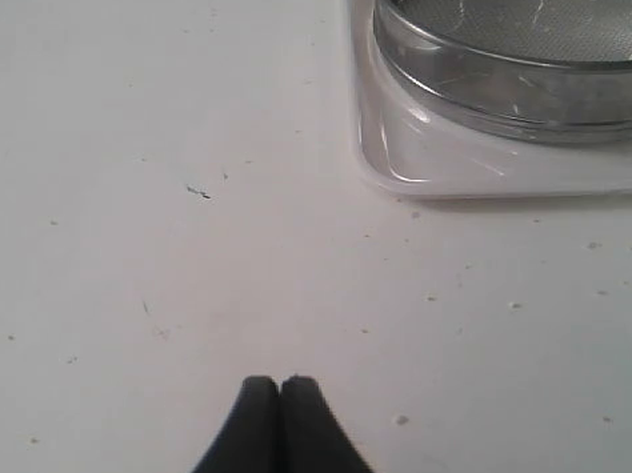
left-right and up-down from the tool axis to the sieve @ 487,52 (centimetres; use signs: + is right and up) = [9.3, 5.2]
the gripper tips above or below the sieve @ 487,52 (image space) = below
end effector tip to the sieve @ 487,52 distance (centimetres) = 22.5
